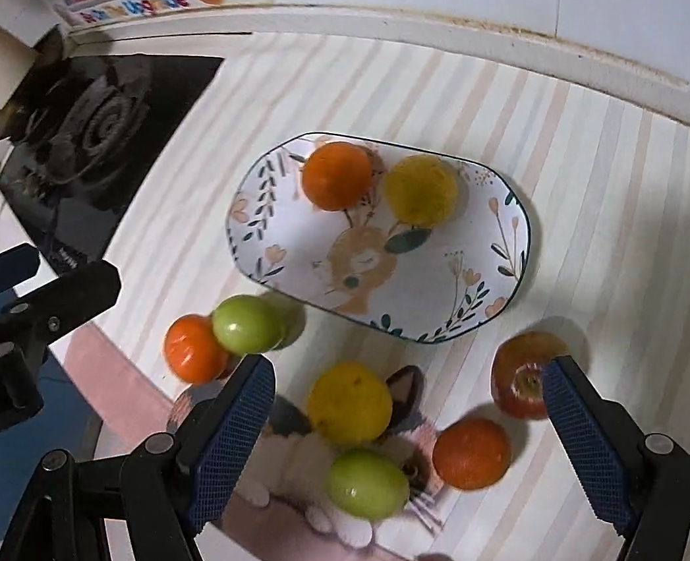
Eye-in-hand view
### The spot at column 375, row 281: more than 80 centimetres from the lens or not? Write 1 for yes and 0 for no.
0

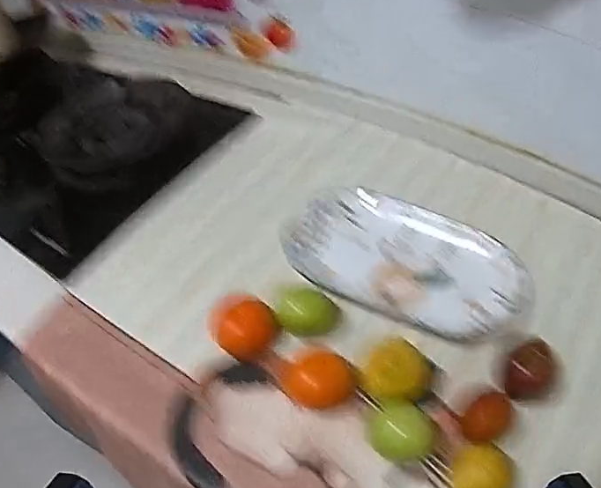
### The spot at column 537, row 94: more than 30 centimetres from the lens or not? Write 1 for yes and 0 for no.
1

